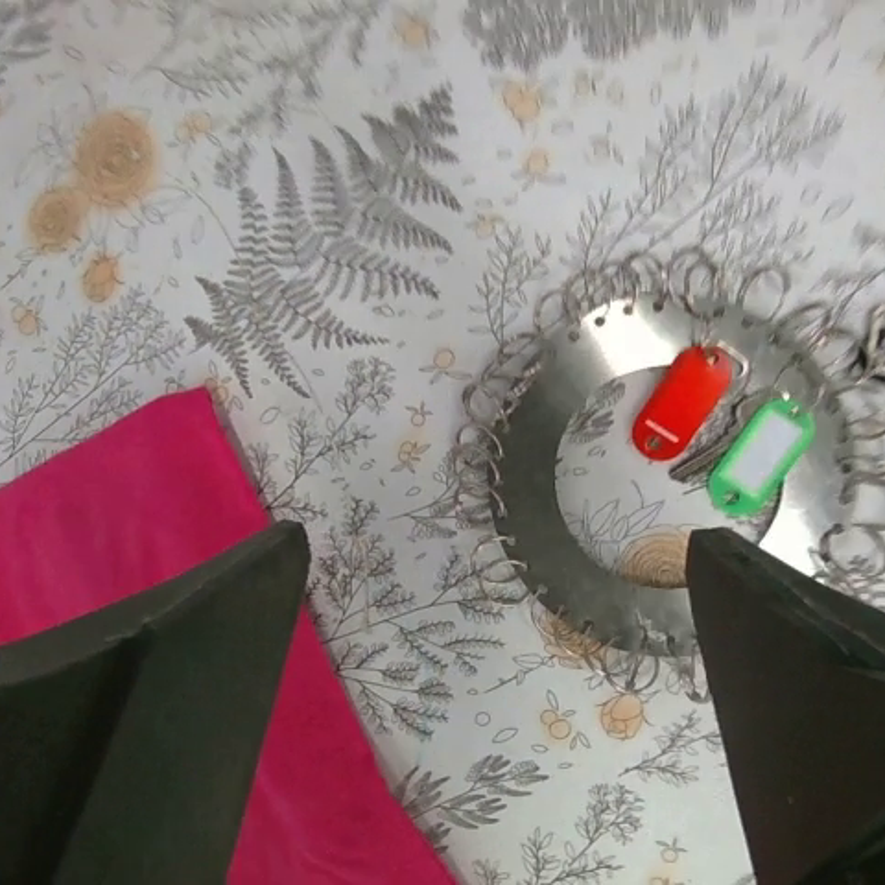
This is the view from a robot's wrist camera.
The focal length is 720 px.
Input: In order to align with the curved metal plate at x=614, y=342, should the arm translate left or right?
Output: Right
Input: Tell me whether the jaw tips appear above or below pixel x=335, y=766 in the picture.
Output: Above
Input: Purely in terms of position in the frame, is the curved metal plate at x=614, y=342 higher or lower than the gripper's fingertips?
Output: Higher
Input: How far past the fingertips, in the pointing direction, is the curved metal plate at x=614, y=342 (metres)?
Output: 0.13 m
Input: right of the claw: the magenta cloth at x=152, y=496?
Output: Nope
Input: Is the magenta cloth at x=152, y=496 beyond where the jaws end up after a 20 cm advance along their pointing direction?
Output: Nope
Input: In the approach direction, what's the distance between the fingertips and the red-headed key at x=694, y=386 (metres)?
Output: 0.11 m
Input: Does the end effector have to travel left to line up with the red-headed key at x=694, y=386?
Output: Nope
